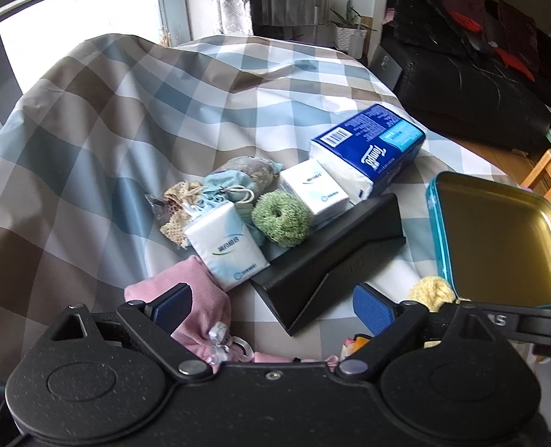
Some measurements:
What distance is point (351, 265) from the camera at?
Around 9.8 in

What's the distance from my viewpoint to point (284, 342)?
Around 9.6 in

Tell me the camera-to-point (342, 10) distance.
Around 35.3 in

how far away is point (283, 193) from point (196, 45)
Around 22.4 in

